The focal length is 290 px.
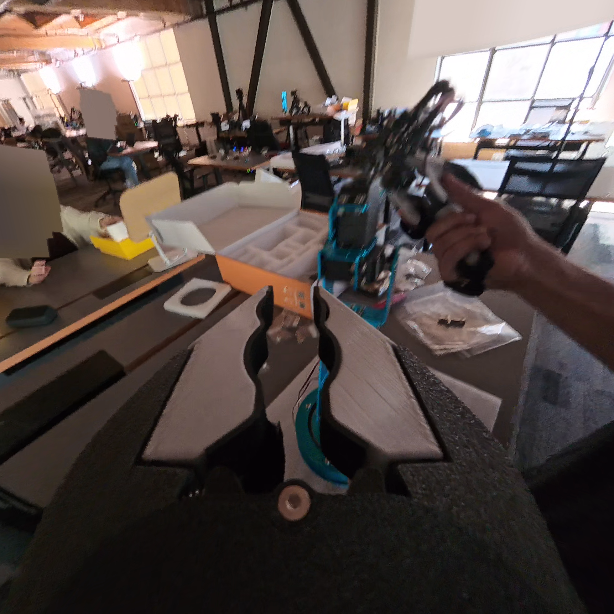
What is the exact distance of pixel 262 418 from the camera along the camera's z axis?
0.07 meters

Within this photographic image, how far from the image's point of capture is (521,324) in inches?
21.97

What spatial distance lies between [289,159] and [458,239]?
309.0 centimetres

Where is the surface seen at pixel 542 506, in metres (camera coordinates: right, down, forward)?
(0.259, 0.221, 0.321)

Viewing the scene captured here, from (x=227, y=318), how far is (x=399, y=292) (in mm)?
603

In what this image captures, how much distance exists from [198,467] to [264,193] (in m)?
0.98

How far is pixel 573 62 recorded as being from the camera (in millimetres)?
4380

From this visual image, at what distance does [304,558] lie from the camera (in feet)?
0.14

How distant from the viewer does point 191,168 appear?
12.312 ft

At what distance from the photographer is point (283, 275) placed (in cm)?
64.4

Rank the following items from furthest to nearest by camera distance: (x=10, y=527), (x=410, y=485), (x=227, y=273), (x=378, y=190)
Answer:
(x=227, y=273) → (x=10, y=527) → (x=378, y=190) → (x=410, y=485)

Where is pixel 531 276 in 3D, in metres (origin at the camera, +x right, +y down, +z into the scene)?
(0.258, -0.036, 0.344)

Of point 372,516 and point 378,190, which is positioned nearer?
point 372,516

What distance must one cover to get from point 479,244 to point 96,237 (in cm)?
182.7

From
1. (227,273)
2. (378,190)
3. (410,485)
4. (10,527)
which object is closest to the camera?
(410,485)

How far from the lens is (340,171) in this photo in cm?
272.6

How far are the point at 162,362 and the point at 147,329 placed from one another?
0.13 meters

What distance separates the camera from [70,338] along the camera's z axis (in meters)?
1.16

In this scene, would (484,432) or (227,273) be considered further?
(227,273)

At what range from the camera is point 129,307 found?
1307 millimetres

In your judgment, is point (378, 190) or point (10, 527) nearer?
point (378, 190)

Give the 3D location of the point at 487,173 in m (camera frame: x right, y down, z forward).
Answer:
(1.416, -1.065, 2.367)

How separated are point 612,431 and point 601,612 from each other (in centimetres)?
15.8
